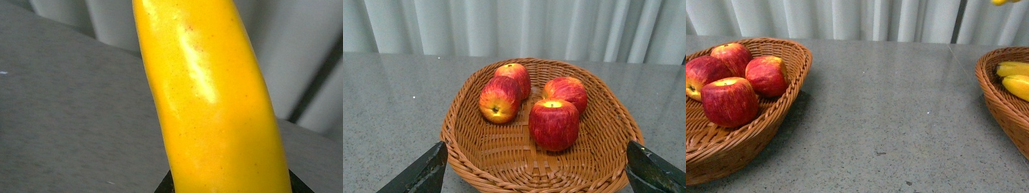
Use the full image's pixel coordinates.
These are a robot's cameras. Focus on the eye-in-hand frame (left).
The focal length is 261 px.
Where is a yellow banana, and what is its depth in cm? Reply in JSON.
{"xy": [204, 97], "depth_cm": 7.1}
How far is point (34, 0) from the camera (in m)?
0.46
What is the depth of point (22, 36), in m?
0.45
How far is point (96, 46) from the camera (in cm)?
44.7
